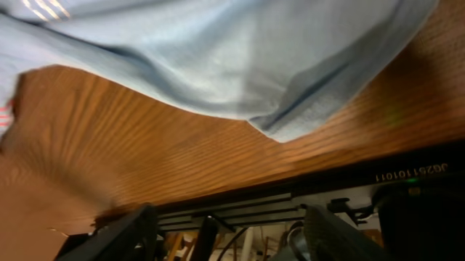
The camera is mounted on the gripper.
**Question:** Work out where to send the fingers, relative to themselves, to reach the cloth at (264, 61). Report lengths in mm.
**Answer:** Should be 23 mm to the right, 46 mm up and 99 mm forward.

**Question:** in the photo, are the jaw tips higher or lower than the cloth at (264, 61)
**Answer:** In the photo, the jaw tips appear lower than the cloth at (264, 61).

